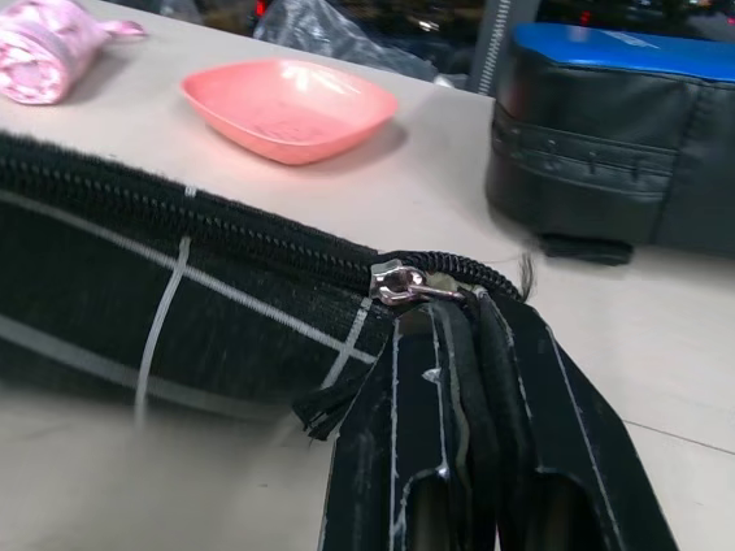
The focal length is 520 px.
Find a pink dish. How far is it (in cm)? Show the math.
Position in the image: (292, 111)
Endpoints: (185, 79), (372, 134)
Size in the image = sqrt((372 - 185)**2 + (134 - 79)**2) = 195 px
Actual size ~ 14.3 cm
Depth = focal length * actual size / size in the image = 520 * 14.3 / 195 = 38.1 cm
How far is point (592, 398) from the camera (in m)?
0.066
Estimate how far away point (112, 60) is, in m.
0.452
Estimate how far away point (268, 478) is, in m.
0.181
